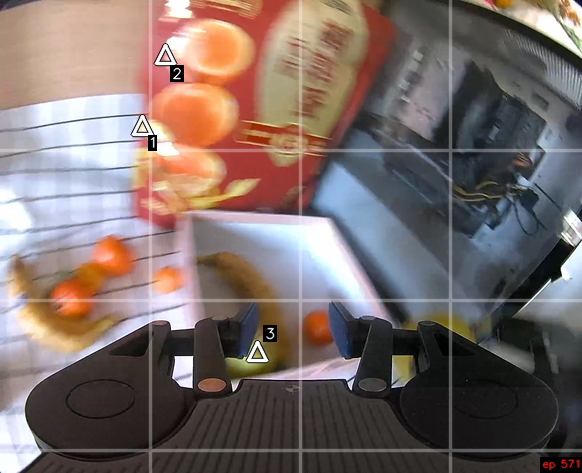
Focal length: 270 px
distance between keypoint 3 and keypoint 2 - 28.9cm
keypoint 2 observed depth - 20.2cm
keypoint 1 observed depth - 25.8cm
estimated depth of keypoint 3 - 20.5cm
